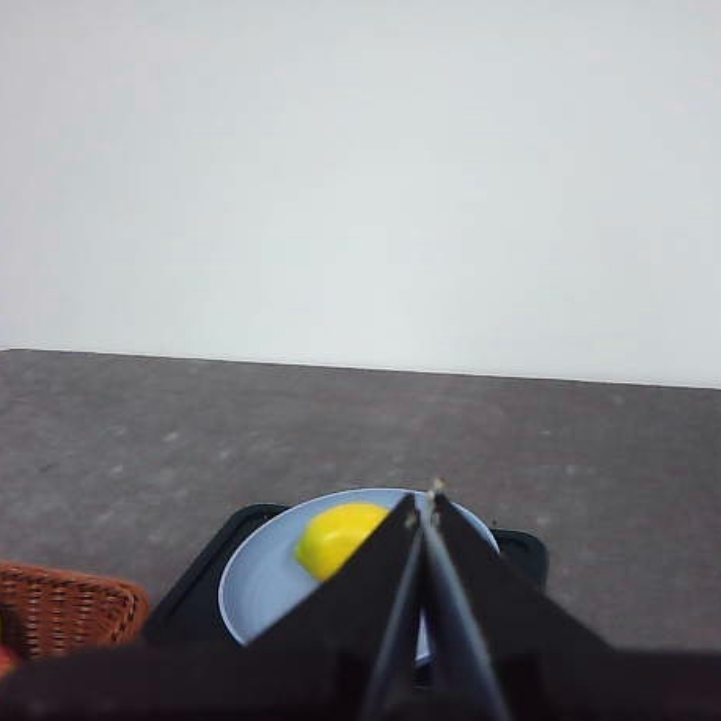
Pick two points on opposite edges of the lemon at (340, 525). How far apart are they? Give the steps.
True size ≈ 6.0 cm
Edges: (305, 566), (362, 502)
Size in the image = √((362 − 305)² + (566 − 502)²) = 86 px
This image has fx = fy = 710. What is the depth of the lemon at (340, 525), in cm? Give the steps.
Depth = focal length × true size / size in the image = 710 × 6.0 / 86 = 49.5 cm
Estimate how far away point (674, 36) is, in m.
0.66
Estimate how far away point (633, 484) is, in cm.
62.6
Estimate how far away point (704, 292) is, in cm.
74.7
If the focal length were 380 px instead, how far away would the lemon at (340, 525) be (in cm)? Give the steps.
Depth = focal length × true size / size in the image = 380 × 6.0 / 86 = 26.5 cm
